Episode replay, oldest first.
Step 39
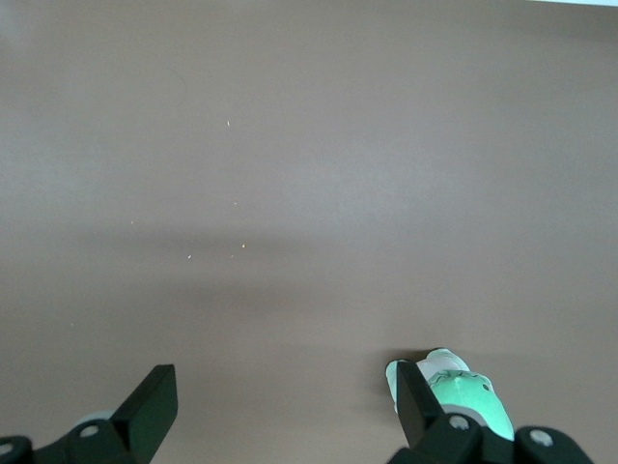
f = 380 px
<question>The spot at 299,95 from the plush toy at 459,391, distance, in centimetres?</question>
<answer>approximately 43.2 centimetres</answer>
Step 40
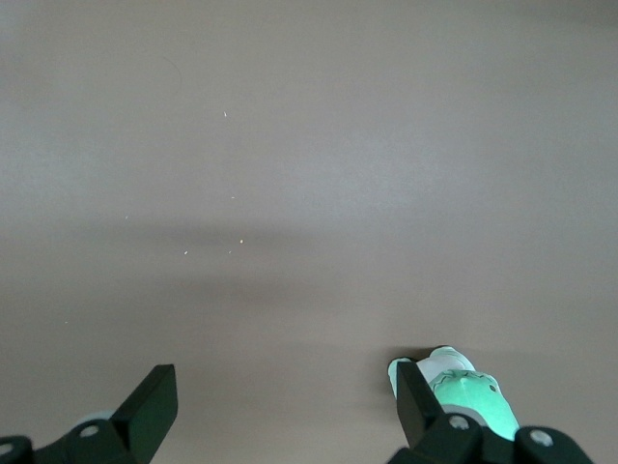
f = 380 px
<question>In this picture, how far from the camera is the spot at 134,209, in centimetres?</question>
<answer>approximately 53.1 centimetres</answer>
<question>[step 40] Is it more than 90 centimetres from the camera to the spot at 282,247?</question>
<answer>no</answer>
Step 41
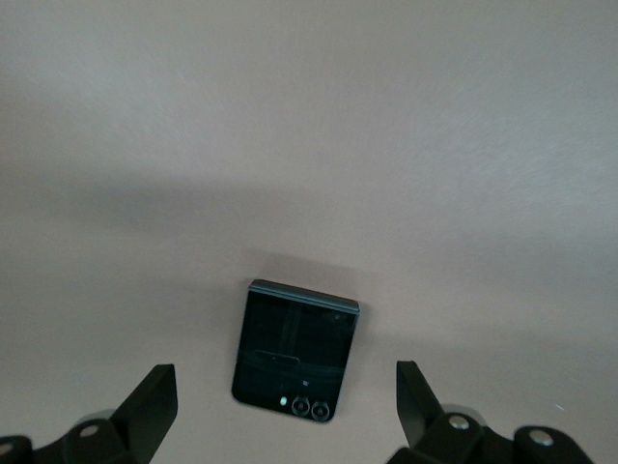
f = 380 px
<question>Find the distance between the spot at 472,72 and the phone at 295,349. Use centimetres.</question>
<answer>approximately 20.0 centimetres</answer>
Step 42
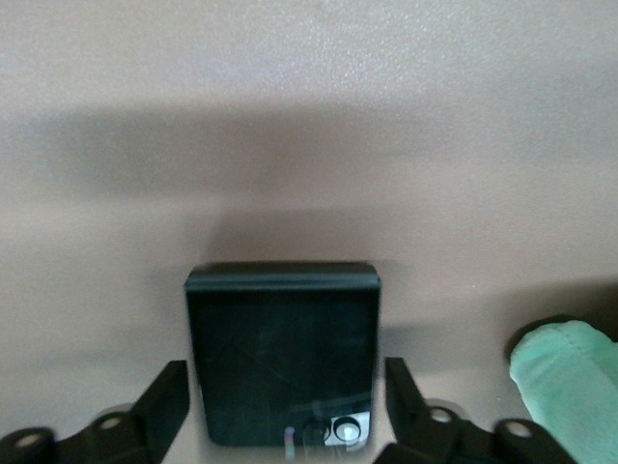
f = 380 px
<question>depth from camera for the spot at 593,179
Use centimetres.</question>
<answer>approximately 13.7 centimetres</answer>
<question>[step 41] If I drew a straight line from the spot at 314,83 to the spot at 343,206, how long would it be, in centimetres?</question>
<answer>approximately 7.7 centimetres</answer>
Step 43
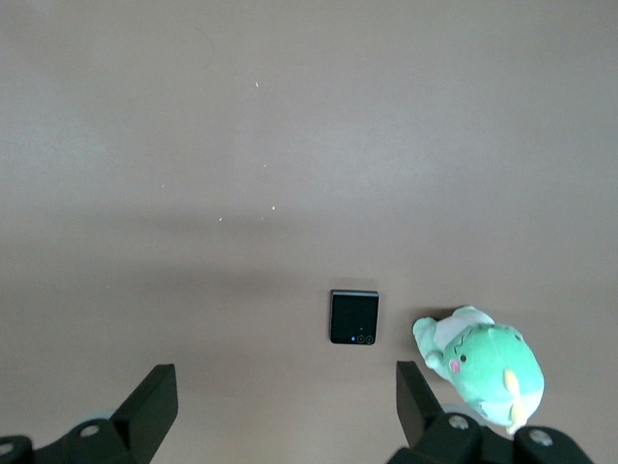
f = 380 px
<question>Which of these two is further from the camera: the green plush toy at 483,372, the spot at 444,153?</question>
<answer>the spot at 444,153</answer>
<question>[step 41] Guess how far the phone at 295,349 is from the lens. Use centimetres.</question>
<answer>approximately 23.9 centimetres</answer>
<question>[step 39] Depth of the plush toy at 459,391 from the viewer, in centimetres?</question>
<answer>approximately 40.0 centimetres</answer>
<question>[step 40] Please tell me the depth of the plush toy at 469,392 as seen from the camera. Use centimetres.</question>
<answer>approximately 38.6 centimetres</answer>
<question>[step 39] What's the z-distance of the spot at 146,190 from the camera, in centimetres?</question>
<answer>approximately 54.6 centimetres</answer>
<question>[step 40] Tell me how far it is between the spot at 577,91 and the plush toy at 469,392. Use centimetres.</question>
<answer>approximately 43.9 centimetres</answer>
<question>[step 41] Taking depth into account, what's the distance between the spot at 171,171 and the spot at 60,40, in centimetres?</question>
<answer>approximately 10.8 centimetres</answer>
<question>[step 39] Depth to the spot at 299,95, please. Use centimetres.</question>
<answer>approximately 53.7 centimetres</answer>
